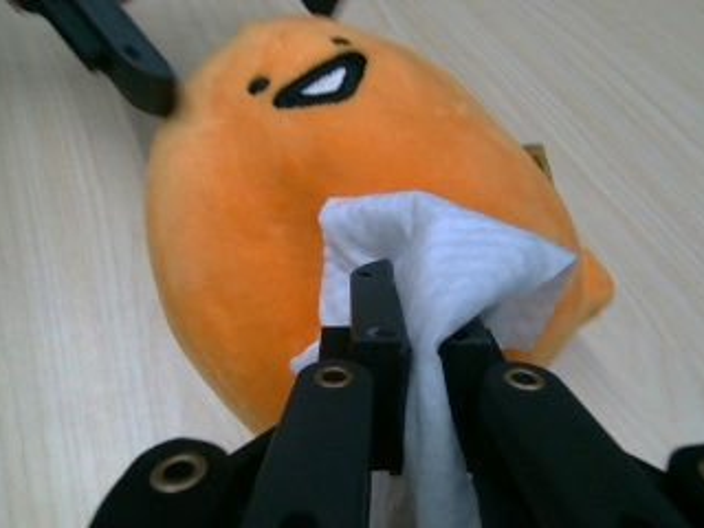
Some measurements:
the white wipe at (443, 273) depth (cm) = 8.8
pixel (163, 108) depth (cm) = 12.3
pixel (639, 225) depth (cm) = 23.4
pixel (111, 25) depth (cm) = 12.1
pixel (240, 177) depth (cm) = 10.8
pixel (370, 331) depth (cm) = 7.7
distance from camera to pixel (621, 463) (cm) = 5.2
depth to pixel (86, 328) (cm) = 18.8
